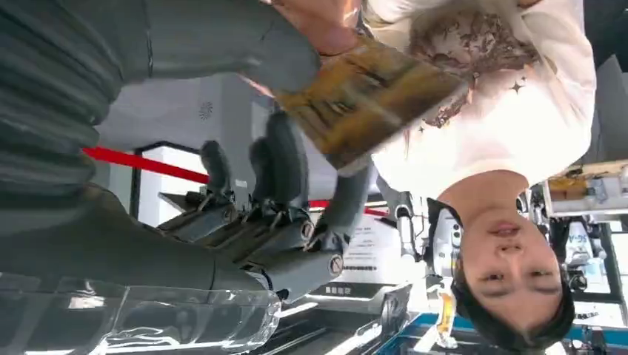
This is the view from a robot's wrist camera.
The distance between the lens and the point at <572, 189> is 228 cm.
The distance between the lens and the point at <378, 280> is 713 cm.
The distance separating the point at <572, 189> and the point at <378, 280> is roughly 534 cm.
